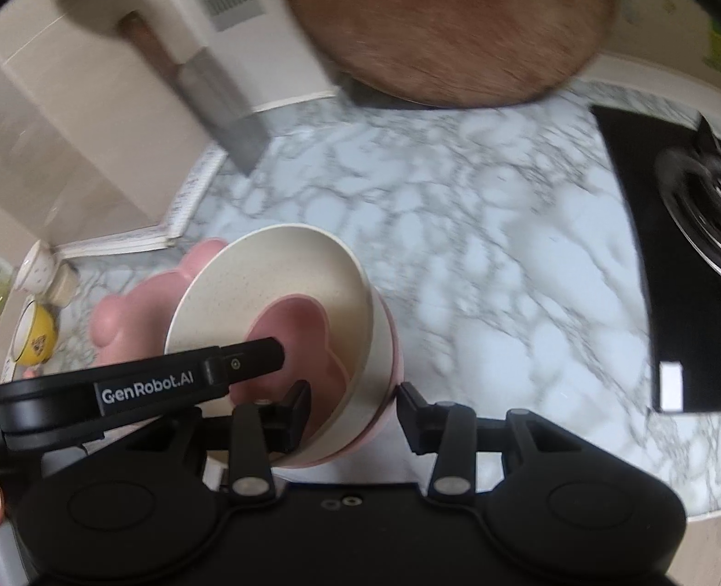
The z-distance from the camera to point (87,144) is 10 inches.
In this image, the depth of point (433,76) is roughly 14 inches.
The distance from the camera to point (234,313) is 7 inches.
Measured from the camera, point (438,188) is 14 inches away.
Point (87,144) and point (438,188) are 15 inches apart.
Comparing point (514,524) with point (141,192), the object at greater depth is point (141,192).
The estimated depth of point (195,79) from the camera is 14 inches.
